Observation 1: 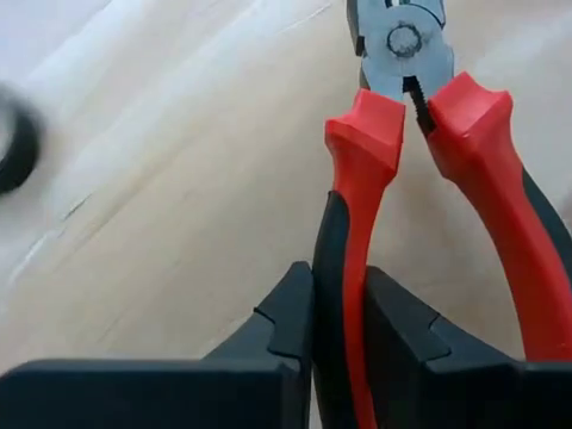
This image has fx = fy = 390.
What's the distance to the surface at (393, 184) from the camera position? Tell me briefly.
14.7cm.
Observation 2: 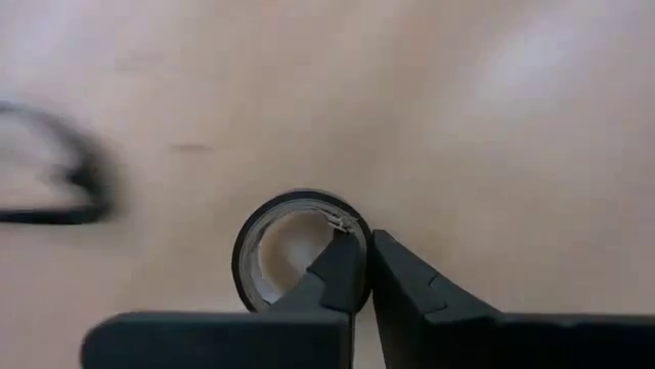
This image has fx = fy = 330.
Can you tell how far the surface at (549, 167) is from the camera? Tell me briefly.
Approximately 11.5cm.
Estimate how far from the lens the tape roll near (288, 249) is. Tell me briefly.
The depth is 12.3cm.
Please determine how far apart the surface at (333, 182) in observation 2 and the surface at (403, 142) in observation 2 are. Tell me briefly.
Somewhere around 3.0cm.
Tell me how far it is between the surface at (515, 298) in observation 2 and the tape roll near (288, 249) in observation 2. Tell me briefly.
They're about 8.5cm apart.
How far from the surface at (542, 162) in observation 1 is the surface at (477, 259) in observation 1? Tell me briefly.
roughly 4.5cm
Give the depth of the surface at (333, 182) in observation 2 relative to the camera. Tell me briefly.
The depth is 12.5cm.
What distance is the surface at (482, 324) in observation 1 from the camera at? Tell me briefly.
Maybe 13.6cm.
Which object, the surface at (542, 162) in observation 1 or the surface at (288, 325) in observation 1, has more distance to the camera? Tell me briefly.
That would be the surface at (542, 162) in observation 1.
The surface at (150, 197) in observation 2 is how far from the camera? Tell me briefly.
The depth is 13.4cm.
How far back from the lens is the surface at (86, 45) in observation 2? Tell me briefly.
The camera is 13.3cm from the surface at (86, 45) in observation 2.
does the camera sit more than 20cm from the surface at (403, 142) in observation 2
no
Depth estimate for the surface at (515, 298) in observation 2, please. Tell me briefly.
About 12.0cm.
